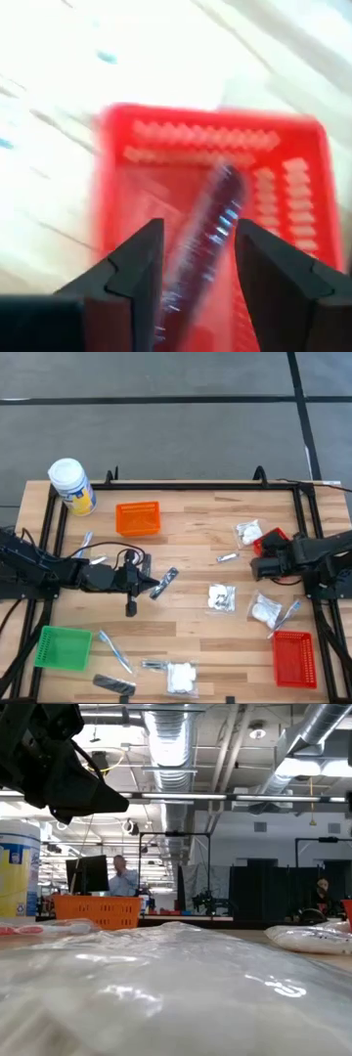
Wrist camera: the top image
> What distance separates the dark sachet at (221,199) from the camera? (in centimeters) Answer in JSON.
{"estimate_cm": 17.7}
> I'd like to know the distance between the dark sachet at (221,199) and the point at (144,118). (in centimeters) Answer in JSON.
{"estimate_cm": 6.7}
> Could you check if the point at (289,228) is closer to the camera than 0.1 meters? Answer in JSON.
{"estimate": false}
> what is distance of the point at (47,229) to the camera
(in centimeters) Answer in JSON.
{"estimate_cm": 16.5}
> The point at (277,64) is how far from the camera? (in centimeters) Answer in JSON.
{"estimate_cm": 23.5}
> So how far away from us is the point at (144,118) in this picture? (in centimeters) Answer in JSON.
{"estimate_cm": 13.7}
